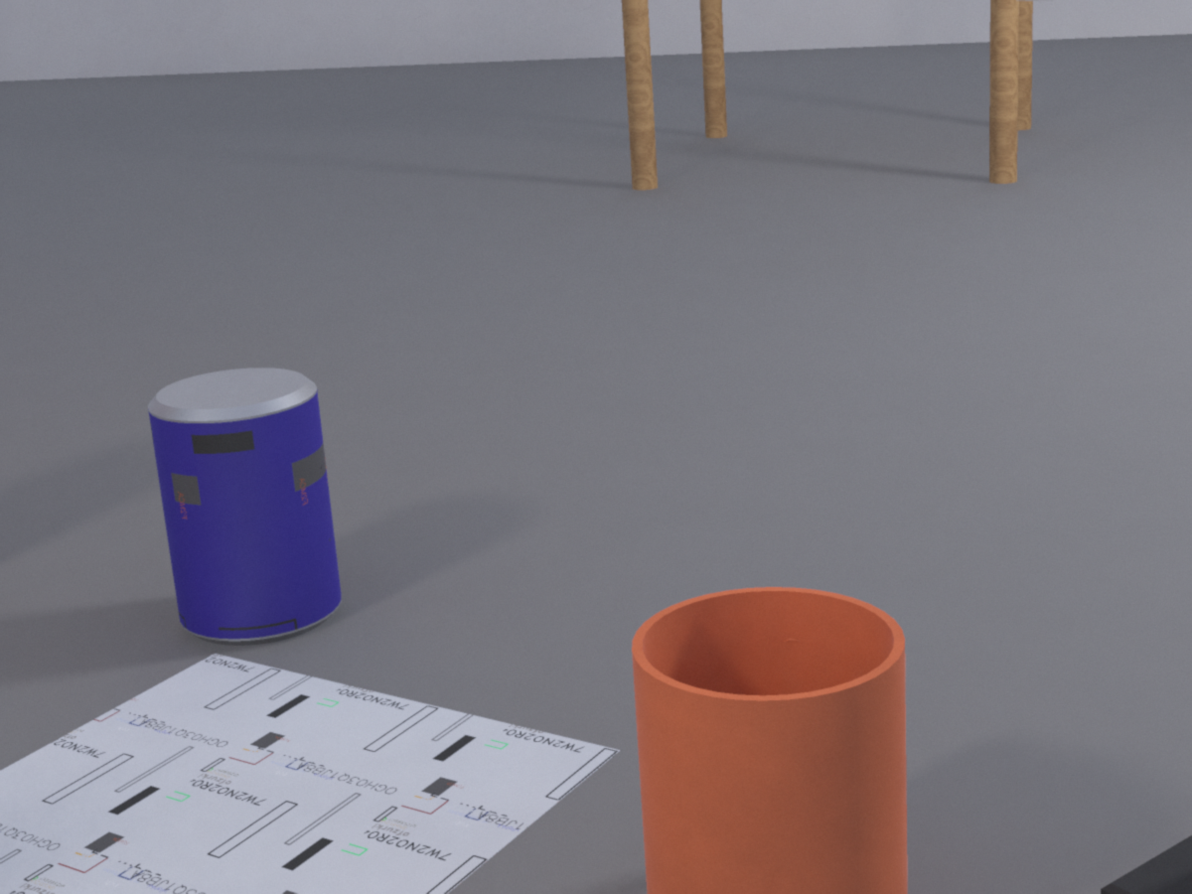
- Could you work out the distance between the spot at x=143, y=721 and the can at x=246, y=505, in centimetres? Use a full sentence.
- The distance from the spot at x=143, y=721 to the can at x=246, y=505 is 10.2cm.
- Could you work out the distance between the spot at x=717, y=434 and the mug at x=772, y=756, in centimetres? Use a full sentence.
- The distance from the spot at x=717, y=434 to the mug at x=772, y=756 is 56.5cm.
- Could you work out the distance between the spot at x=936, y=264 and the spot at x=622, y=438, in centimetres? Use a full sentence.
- The distance from the spot at x=936, y=264 to the spot at x=622, y=438 is 49.8cm.
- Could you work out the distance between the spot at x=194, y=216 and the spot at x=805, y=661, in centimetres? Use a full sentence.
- The distance from the spot at x=194, y=216 to the spot at x=805, y=661 is 148.6cm.
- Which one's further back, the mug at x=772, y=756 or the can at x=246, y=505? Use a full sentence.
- Depth comparison of the mug at x=772, y=756 and the can at x=246, y=505: the farther is the can.
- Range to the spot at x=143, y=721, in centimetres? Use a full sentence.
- The camera sees the spot at x=143, y=721 at a depth of 70.1cm.
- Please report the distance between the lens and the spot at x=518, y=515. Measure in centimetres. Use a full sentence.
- Along the camera's viewing axis, the spot at x=518, y=515 is 90.7cm out.
